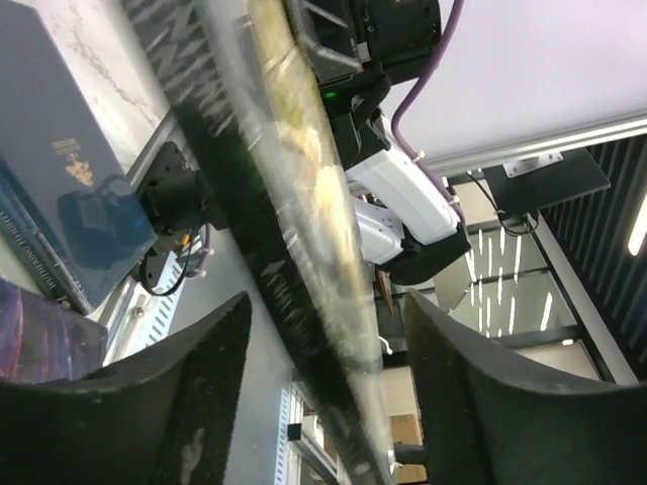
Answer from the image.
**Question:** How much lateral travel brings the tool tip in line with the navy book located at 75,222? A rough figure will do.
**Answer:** left by 18 cm

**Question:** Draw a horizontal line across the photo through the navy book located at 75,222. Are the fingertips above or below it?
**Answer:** below

